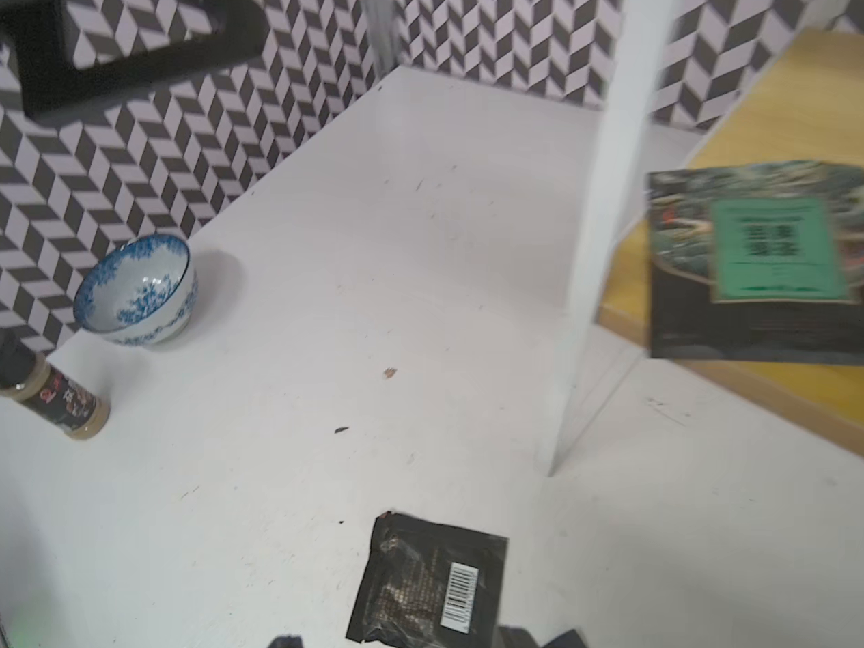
Counting pixel rows from the top of the image, which of the black sachet seen at (432, 590) or the spice bottle seen at (49, 397) has the lower row index?
=> the spice bottle
If a tool must reach the spice bottle seen at (49, 397) from the side not facing the black sachet seen at (432, 590), is that left or right, from the camera's view?
=> left
Counting pixel columns from the left edge, does the spice bottle seen at (49, 397) sit in a lower-numbered column than the black sachet seen at (432, 590)?
=> yes
Which side should I shove the blue-white bowl seen at (141, 291) from, right or left, so it slides out of the frame across the more distant side edge?
=> left
Suppose the image is a map with north at the bottom. Is the spice bottle seen at (49, 397) north of the black sachet seen at (432, 590)?
=> no
